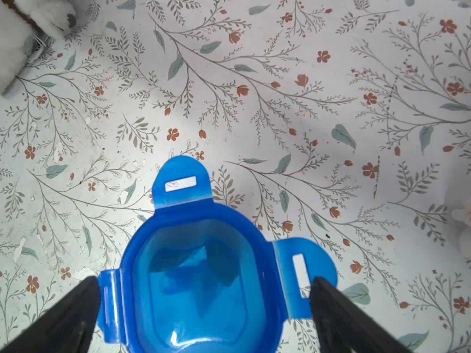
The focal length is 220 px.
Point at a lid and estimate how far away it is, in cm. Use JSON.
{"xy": [202, 295], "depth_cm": 12.0}
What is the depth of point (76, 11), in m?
0.34
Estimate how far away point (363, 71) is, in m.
0.27
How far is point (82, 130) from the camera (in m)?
0.30
